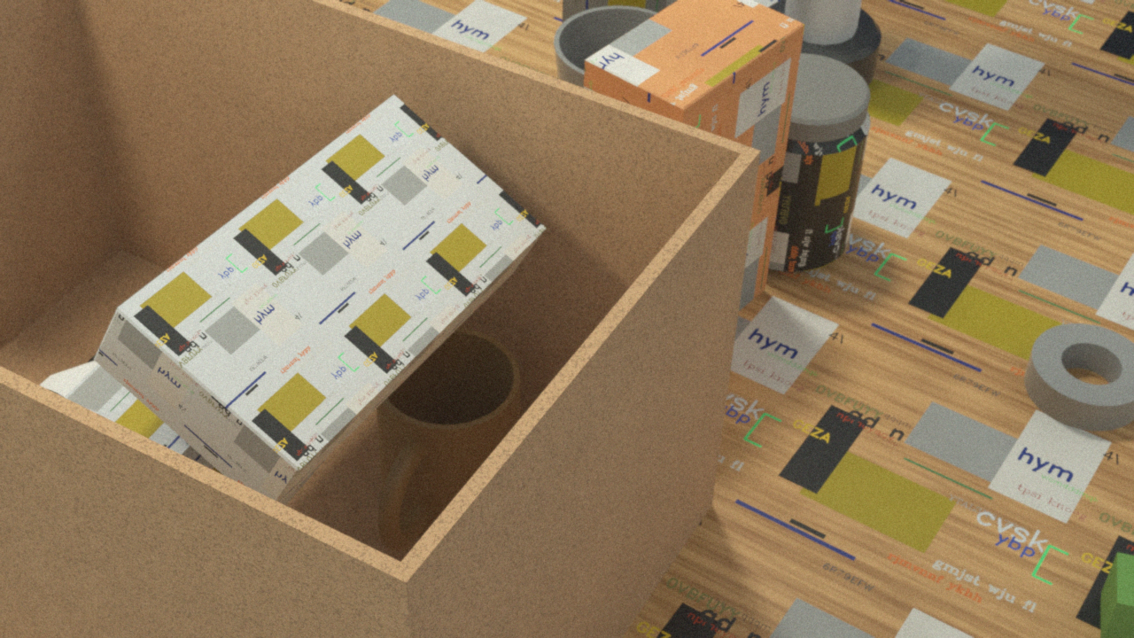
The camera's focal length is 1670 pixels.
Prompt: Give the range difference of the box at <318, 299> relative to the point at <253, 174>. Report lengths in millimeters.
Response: -205

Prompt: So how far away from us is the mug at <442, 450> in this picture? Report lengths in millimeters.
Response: 761

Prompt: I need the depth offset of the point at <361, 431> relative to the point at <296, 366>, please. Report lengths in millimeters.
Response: 231

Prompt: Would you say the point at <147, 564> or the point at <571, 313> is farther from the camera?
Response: point at <571, 313>

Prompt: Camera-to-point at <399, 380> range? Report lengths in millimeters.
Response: 671

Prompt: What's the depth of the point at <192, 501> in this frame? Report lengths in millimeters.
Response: 554

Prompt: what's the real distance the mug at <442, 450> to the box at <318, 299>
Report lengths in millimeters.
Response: 137

